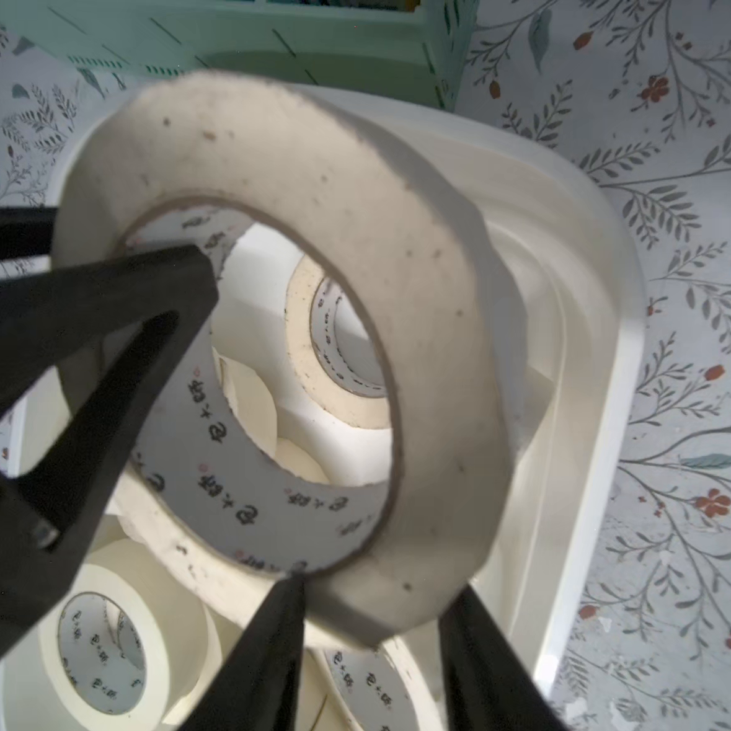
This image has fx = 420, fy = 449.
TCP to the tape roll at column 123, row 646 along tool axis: 13 cm
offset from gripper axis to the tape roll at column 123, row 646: 19 cm to the left, 23 cm down
